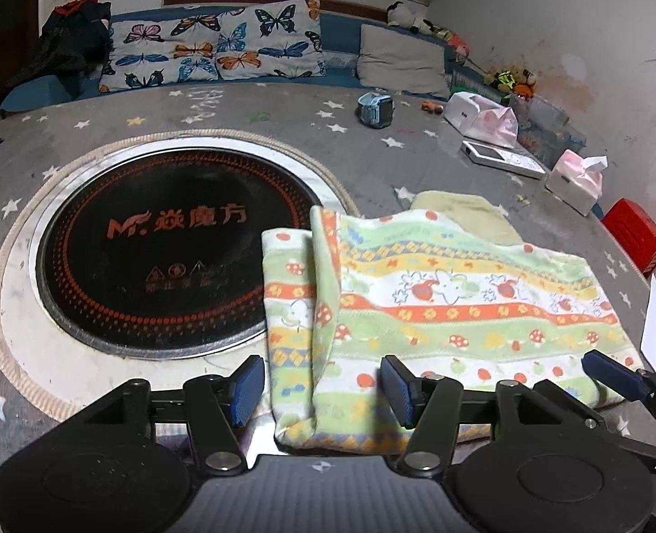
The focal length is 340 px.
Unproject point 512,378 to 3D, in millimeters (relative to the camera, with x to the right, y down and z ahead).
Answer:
(111, 66, 174)

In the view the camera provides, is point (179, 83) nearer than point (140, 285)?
No

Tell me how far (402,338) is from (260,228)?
0.138 metres

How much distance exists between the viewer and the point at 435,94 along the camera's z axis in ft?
5.857

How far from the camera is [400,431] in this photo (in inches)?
5.67

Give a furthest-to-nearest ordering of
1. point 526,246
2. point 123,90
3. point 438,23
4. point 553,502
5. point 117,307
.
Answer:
point 438,23 → point 123,90 → point 526,246 → point 117,307 → point 553,502

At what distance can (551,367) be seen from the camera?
18.2 cm

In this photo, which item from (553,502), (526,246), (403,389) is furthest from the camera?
(526,246)

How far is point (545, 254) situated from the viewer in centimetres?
27.2

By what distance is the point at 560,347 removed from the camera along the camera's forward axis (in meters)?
0.191

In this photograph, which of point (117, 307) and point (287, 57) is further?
point (287, 57)

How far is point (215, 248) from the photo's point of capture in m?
0.230

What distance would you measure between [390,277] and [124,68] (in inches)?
67.89

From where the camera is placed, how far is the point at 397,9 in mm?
1741

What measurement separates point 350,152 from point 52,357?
0.336 meters

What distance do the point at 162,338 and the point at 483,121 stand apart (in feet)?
1.777

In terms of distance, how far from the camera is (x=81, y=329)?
0.162 m

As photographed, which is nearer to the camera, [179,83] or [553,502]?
[553,502]

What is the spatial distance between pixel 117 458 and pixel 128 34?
1939 millimetres

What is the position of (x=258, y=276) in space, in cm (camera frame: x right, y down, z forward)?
(-4.6, 0.6, 22.0)

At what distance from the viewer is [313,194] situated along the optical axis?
297mm

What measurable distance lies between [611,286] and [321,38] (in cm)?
192.2

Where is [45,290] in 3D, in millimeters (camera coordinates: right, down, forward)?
(-194, 14, 173)
